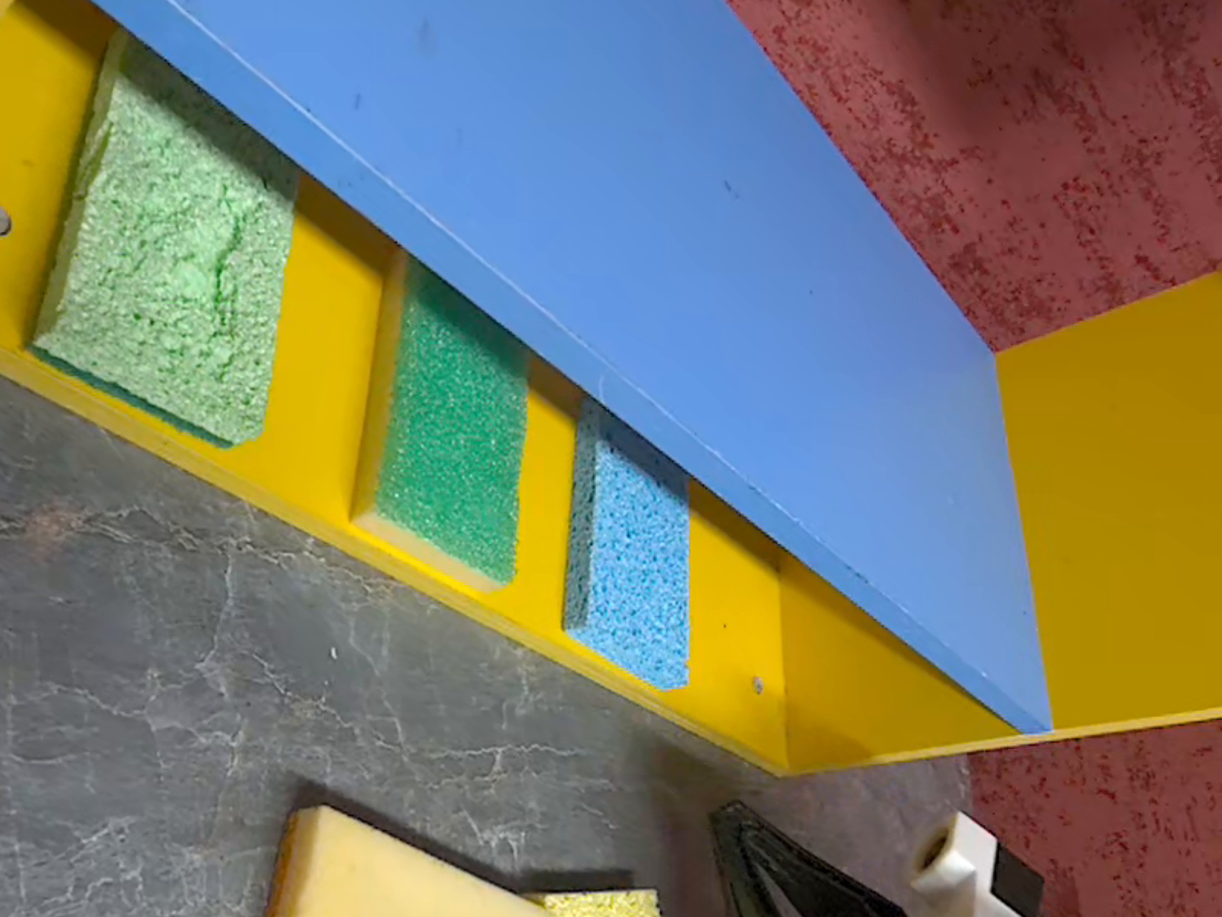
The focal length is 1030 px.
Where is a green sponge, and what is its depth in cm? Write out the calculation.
Location: (181, 220)
Edges: (66, 213), (284, 266)
Size in pixels = √((284 − 66)² + (266 − 213)²) = 224 px
Real size ≈ 7.3 cm
Depth = focal length × real size / size in pixels = 1030 × 7.3 / 224 = 33.6 cm
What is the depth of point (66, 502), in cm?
31.0
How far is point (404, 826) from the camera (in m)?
0.37
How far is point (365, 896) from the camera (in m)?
0.33
